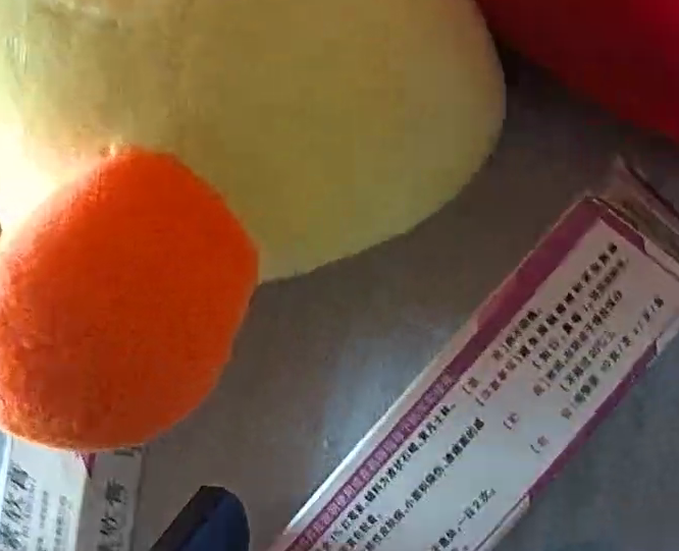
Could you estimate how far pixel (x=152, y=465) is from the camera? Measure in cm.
13.7 cm

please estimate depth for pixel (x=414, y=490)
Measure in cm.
11.5 cm

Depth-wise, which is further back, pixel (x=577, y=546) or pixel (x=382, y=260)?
pixel (x=382, y=260)

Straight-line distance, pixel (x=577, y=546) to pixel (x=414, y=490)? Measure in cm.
3.3 cm

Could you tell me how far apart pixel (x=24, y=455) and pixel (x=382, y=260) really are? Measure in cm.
9.3 cm

